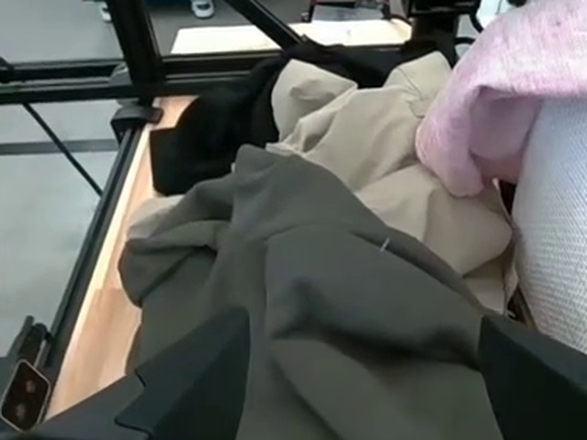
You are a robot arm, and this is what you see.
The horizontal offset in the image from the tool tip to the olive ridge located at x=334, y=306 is 3 mm to the left.
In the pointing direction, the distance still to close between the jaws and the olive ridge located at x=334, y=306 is 141 mm.
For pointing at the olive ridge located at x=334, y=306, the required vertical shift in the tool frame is down.
